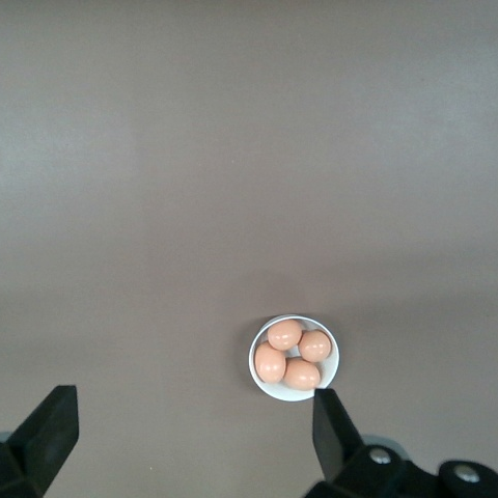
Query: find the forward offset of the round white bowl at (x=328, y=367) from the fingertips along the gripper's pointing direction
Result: 35.5cm or so.
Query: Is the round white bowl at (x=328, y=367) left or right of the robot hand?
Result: Right, that's it.
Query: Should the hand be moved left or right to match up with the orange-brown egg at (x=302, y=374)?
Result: For the orange-brown egg at (x=302, y=374), it's right.
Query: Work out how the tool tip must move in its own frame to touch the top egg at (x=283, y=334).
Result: It's 8.9cm right, 8.8cm down and 34.2cm forward.
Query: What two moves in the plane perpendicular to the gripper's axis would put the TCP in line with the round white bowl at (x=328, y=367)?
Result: You'd move 15.1cm right and 13.9cm down.
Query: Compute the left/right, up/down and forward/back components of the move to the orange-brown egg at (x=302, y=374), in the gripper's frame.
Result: It's 11.4cm right, 14.2cm down and 34.3cm forward.
